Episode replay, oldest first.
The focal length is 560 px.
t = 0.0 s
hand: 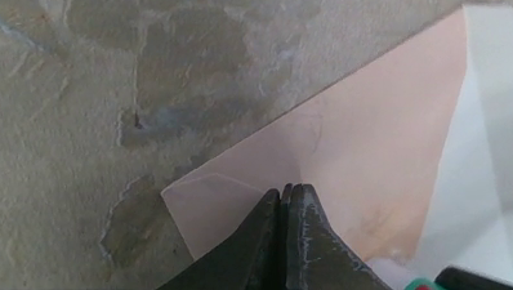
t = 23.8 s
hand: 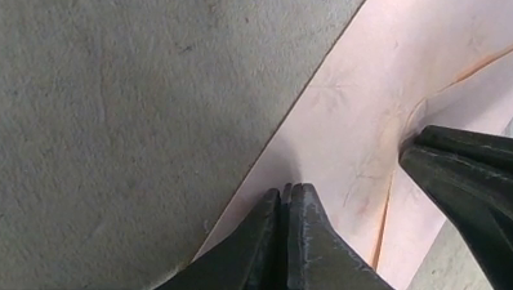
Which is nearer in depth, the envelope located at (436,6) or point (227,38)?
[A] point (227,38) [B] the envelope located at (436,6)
A
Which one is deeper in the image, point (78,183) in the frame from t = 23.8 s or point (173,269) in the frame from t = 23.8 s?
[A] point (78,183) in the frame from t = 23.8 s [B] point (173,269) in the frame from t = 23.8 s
B
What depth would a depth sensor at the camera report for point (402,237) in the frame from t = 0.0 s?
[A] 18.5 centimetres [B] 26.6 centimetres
A
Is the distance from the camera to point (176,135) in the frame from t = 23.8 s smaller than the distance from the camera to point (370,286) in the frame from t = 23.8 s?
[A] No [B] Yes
A
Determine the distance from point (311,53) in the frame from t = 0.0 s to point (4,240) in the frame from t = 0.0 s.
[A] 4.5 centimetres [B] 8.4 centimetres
B
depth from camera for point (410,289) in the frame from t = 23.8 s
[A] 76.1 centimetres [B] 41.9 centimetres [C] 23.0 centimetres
C
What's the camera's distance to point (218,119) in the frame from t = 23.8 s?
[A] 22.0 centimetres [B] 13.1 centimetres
B
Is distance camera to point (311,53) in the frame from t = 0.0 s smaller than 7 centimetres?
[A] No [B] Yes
A
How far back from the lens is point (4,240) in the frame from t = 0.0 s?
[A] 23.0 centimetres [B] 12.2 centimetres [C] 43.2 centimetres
B
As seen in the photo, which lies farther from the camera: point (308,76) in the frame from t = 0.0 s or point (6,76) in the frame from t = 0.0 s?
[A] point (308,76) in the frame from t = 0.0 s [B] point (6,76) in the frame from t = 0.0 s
A
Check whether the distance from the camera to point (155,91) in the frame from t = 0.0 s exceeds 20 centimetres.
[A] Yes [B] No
B
